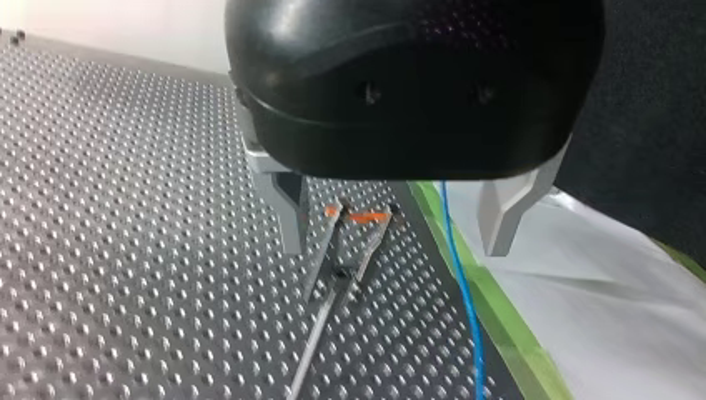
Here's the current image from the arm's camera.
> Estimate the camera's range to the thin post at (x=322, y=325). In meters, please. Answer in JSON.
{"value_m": 0.28}
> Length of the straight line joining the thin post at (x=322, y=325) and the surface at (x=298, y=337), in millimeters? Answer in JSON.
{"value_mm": 112}
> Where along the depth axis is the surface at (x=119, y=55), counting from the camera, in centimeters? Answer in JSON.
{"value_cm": 76}
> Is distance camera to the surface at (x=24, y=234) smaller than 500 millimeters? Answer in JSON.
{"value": true}
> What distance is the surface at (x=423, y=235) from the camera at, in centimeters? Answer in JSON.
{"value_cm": 57}
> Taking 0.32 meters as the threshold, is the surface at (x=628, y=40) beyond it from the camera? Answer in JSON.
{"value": true}
